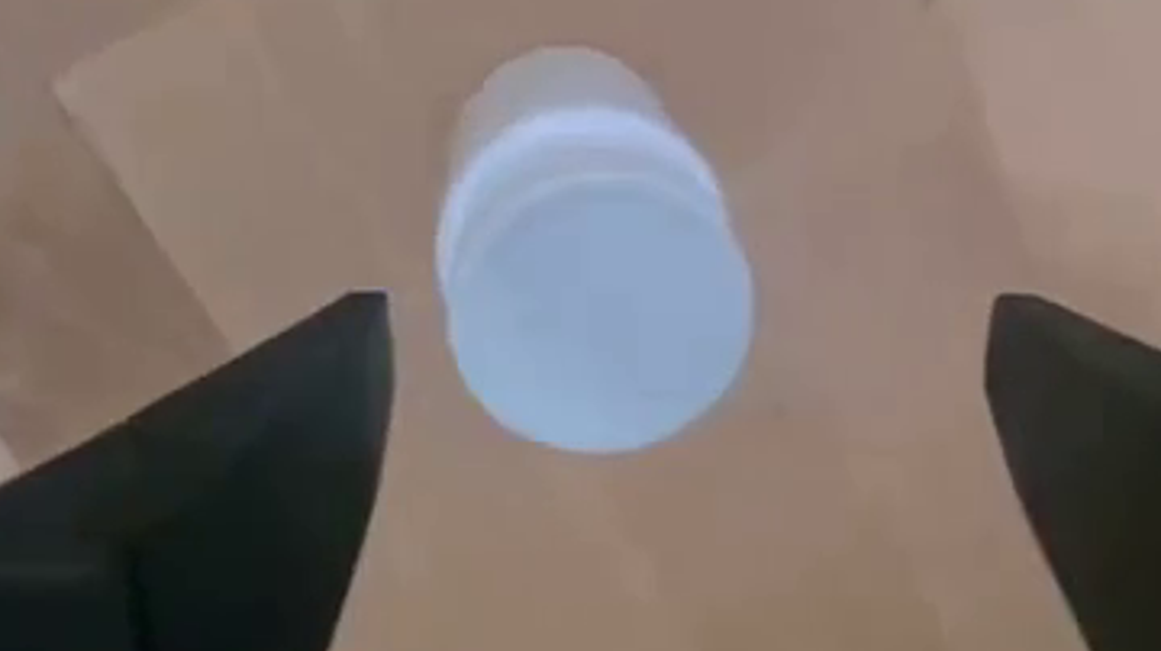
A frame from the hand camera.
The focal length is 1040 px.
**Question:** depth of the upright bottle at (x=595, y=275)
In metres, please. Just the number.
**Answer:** 0.120

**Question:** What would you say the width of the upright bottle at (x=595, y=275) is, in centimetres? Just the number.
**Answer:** 3.5

